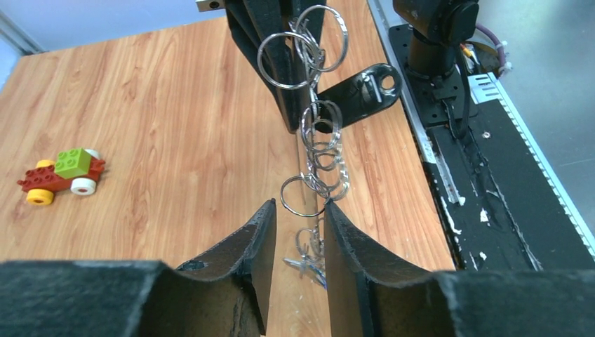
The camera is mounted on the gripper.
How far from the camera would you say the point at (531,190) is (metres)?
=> 0.331 m
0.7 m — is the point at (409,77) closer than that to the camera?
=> yes
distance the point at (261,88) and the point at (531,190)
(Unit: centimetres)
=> 37.9 cm
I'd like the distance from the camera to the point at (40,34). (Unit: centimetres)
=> 64.8 cm
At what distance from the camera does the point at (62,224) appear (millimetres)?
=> 405 mm
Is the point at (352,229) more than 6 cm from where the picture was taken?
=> yes
